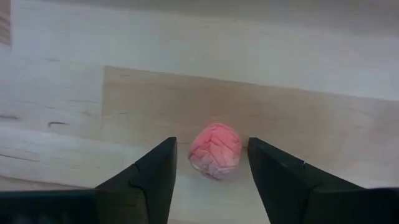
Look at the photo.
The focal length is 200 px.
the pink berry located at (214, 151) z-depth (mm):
91
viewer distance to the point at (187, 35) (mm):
108
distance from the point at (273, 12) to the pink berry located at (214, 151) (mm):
75
